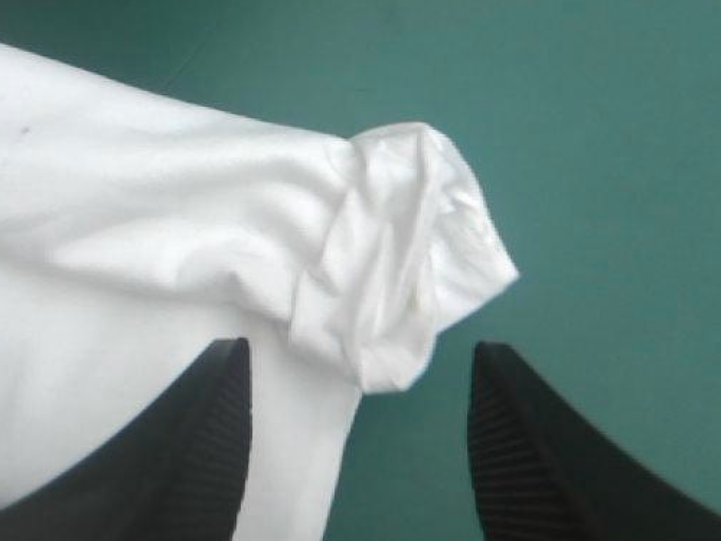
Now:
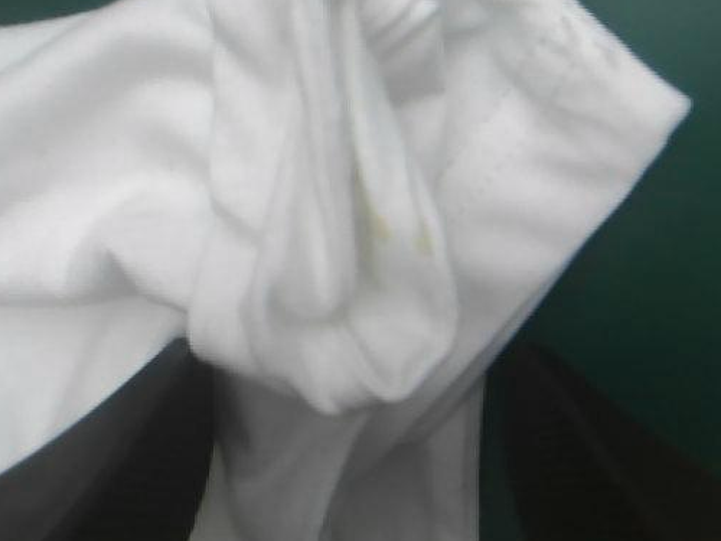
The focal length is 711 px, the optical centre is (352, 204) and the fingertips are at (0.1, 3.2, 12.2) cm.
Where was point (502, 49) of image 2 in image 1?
[446, 223]
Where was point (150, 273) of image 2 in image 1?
[263, 293]
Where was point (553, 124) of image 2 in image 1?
[457, 265]
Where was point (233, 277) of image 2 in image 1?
[318, 310]
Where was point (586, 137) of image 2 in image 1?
[472, 276]
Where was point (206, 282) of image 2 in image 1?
[302, 308]
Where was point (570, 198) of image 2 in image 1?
[455, 303]
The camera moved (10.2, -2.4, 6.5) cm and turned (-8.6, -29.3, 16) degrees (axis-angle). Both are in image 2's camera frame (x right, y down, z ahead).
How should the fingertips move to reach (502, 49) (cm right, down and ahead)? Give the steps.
In image 1: (446, 223)
Lens distortion: small
Corrected for the turn = (446, 223) rotated by (8.6, 29.3, -16) degrees = (868, 13)
Disparity in x = 868 - 502 = 366 px
Pixels from centre = 868 - 352 = 516 px
Depth = (focal length * move right - pixels from centre * move ahead) / disparity = (711 * 10.2 - 516 * 6.5) / 366 = (7252.2 - 3354) / 366 = 3898.2 / 366 = 10.7 cm
Right of the camera = (x - centre x) * depth / focal length = (502 - 352) * 10.7 / 711 = 2.3 cm
Down from the camera = (y - centre y) * depth / focal length = (49 - 204) * 10.7 / 711 = -2.3 cm
Offset = (right, down, depth) - fingertips = (2.3, -2.3, 10.7) - (0.1, 3.2, 12.2) = (2.2, -5.5, -1.5) cm
Would closing now pinch that exact spot? no
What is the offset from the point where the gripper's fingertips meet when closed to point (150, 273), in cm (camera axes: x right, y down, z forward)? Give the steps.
In image 1: (263, 293)
Lens distortion: small
Corrected for the turn = (263, 293) rotated by (8.6, 29.3, -16) degrees = (652, 156)
Disparity in x = 652 - 150 = 502 px
Pixels from centre = 652 - 352 = 300 px
Depth = (focal length * move right - pixels from centre * move ahead) / disparity = (711 * 10.2 - 300 * 6.5) / 502 = (7252.2 - 1950) / 502 = 5302.2 / 502 = 10.6 cm
Right of the camera = (x - centre x) * depth / focal length = (150 - 352) * 10.6 / 711 = -3.0 cm
Down from the camera = (y - centre y) * depth / focal length = (273 - 204) * 10.6 / 711 = 1.0 cm
Offset = (right, down, depth) - fingertips = (-3.0, 1.0, 10.6) - (0.1, 3.2, 12.2) = (-3.1, -2.2, -1.6) cm
Would closing now pinch that exact spot? no
